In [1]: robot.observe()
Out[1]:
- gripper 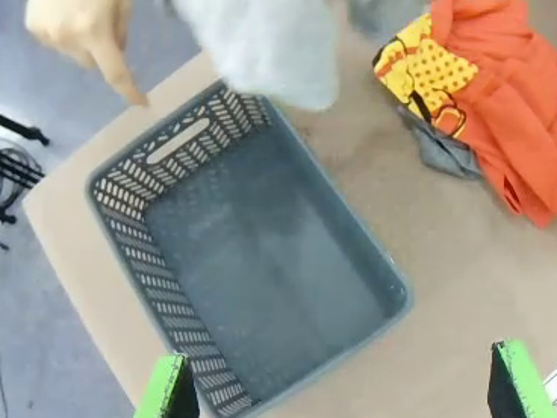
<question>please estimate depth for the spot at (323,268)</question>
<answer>Approximately 24.5 inches.</answer>
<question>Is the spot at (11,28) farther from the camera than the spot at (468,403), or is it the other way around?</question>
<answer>The spot at (11,28).</answer>
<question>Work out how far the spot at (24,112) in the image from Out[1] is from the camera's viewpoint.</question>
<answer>Approximately 73.5 inches.</answer>
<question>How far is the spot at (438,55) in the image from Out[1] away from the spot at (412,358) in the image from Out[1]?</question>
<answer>Approximately 13.2 inches.</answer>
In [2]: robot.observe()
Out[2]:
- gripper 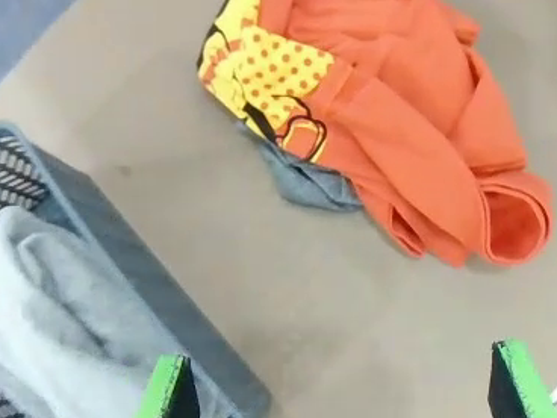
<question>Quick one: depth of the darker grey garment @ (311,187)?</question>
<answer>Approximately 17.4 inches.</answer>
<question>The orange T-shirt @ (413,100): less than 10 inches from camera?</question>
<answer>No.</answer>
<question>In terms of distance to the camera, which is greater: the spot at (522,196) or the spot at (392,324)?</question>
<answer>The spot at (392,324).</answer>
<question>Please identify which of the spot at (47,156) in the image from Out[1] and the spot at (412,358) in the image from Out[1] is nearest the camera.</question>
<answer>The spot at (412,358) in the image from Out[1].</answer>
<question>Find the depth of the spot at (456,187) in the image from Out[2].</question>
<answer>Approximately 15.0 inches.</answer>
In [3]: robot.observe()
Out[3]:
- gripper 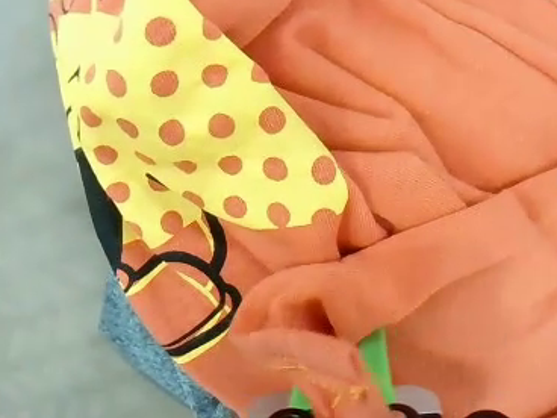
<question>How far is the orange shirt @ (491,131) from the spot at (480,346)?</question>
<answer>Approximately 2.3 inches.</answer>
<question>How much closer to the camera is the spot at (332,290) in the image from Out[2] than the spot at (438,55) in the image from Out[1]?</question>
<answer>4.6 inches.</answer>
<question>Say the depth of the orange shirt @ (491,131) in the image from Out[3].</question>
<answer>Approximately 5.5 inches.</answer>
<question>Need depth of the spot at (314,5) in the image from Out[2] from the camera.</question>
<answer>Approximately 16.6 inches.</answer>
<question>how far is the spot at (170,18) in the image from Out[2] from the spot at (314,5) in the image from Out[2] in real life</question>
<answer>Approximately 6.4 inches.</answer>
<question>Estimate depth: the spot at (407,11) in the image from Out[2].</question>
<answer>Approximately 15.5 inches.</answer>
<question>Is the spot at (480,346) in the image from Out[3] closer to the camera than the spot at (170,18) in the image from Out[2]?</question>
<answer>Yes.</answer>
